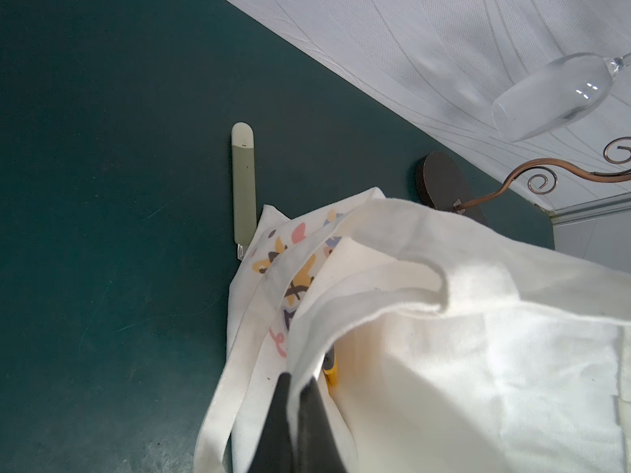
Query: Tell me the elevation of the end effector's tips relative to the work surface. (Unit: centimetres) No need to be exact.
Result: 22
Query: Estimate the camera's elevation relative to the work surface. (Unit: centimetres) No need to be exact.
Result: 32
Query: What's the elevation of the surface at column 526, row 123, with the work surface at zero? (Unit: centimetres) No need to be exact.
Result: 18
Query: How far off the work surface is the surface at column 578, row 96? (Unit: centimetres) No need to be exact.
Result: 23
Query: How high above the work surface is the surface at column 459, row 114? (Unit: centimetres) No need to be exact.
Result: 5
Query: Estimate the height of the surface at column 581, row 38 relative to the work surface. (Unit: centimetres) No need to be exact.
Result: 21
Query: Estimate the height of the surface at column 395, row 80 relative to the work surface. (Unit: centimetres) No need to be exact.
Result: 3
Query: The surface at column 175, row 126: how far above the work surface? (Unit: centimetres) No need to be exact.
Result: 0
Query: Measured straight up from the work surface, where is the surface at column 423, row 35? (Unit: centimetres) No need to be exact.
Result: 11
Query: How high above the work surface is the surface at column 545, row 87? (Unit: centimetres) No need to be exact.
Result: 21
